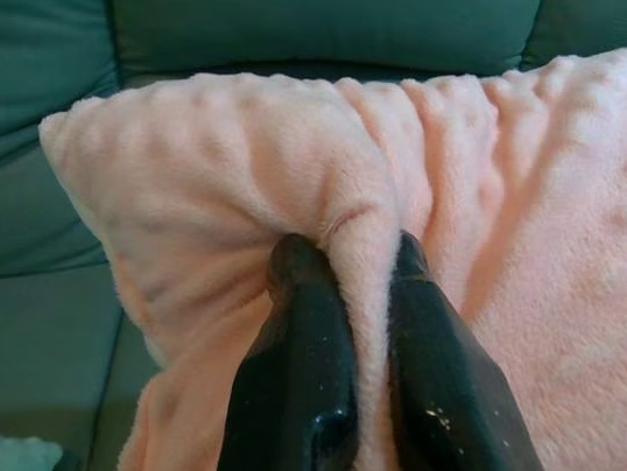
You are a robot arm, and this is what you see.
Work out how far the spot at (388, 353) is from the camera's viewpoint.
6.6 cm

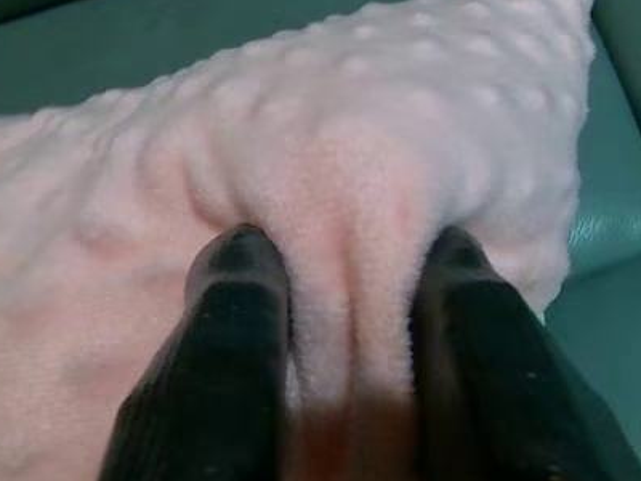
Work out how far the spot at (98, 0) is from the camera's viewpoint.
45.0 cm

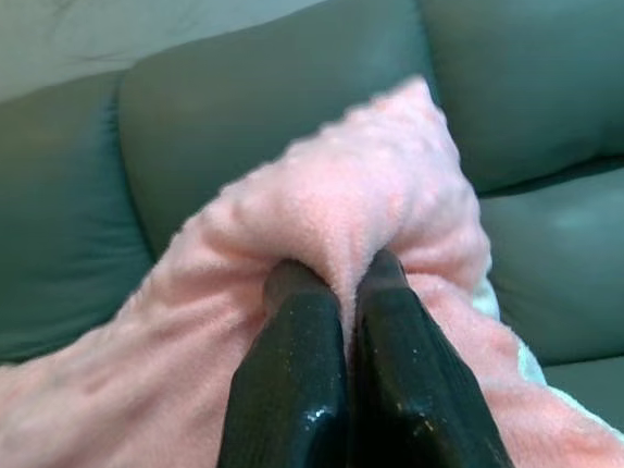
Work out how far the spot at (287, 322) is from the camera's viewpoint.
6.8 cm

